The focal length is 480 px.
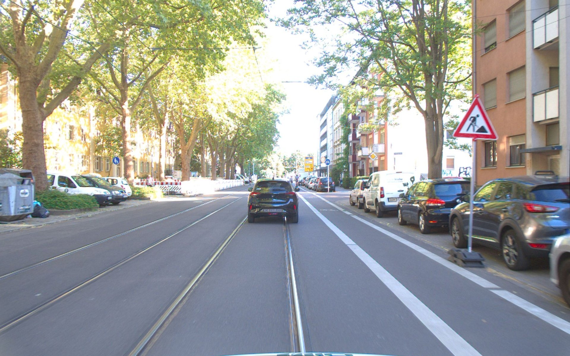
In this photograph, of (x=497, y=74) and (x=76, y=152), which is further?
(x=76, y=152)

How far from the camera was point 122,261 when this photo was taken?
883 centimetres

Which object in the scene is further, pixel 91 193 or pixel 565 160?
pixel 91 193

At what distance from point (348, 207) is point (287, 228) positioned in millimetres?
11296

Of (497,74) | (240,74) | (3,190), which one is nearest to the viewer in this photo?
(3,190)

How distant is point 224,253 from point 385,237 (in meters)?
4.74

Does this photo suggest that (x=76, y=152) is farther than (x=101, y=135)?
No

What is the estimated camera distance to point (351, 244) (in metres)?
10.9

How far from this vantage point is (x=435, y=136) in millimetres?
26666

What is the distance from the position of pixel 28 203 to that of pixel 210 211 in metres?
7.07

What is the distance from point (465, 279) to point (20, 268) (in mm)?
7320

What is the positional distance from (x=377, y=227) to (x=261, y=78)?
3791 centimetres

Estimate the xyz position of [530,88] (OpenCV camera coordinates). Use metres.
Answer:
(10.18, -3.49, 20.23)

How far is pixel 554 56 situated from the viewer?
20072 mm

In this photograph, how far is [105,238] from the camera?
1217cm

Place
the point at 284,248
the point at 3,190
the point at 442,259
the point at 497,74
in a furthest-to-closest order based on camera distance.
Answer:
the point at 497,74, the point at 3,190, the point at 284,248, the point at 442,259

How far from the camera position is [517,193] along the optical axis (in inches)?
335

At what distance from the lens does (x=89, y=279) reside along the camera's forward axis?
7.33 metres

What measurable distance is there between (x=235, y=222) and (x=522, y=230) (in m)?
9.72

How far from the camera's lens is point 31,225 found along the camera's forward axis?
1615 centimetres

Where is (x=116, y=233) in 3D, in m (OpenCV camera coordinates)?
(-4.71, 1.52, 13.03)

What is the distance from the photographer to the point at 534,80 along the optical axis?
20092 millimetres

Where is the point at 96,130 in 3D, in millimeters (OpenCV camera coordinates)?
(-23076, -5027, 57395)
